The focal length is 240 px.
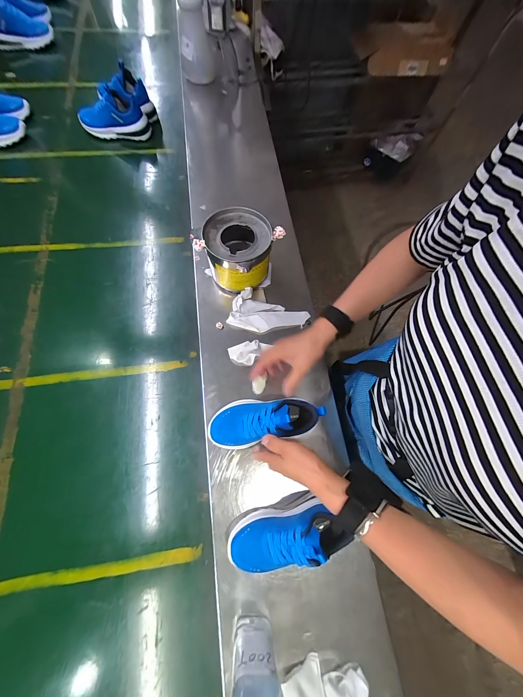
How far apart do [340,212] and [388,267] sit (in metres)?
1.512

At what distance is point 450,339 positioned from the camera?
0.241 metres

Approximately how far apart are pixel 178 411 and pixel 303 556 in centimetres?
32.8

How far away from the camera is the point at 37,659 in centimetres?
41.8

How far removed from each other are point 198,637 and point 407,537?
15.47 inches

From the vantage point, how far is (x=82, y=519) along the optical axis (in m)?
0.421

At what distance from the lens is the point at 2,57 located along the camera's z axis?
2.735 feet

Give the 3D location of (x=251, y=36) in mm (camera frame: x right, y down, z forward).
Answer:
(-41, -1304, 1002)

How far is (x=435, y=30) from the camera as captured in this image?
40.25 inches

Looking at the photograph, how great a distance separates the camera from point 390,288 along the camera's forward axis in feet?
1.174

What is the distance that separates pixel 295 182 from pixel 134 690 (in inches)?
79.70

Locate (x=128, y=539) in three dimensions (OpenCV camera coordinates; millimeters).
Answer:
(-233, 334, 420)

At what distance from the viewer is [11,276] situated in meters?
0.564

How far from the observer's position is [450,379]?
0.789 feet

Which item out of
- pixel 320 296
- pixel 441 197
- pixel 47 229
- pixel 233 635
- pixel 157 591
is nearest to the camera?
pixel 233 635

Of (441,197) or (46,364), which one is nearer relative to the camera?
(46,364)

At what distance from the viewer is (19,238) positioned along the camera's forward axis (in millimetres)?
845

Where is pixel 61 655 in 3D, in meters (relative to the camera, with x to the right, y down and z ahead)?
(-0.331, 0.508, 0.397)

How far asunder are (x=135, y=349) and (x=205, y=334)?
16.4 cm

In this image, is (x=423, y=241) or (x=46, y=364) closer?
(x=423, y=241)

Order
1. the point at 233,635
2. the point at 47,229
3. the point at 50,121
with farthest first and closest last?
the point at 50,121 → the point at 47,229 → the point at 233,635

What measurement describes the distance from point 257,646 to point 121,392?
46.2 cm

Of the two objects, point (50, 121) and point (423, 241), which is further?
point (50, 121)
